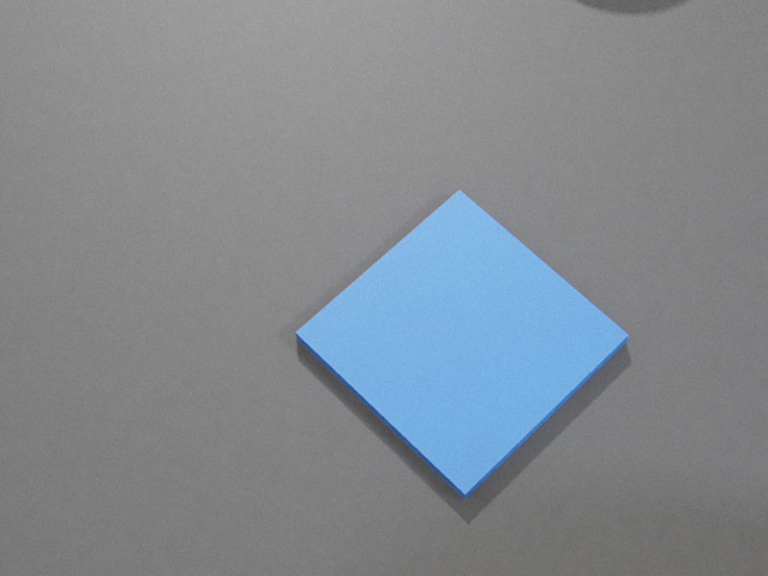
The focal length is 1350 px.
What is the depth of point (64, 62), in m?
0.347
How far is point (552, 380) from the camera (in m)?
0.304
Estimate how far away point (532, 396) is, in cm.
30.3
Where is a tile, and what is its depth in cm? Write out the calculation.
Position in the image: (461, 342)
Edges: (382, 257), (545, 420)
Apparent size = √((545 − 382)² + (420 − 257)²) = 231 px
Physical size ≈ 5.4 cm
Distance from the camera = focal length × physical size / apparent size = 1350 × 5.4 / 231 = 31.6 cm
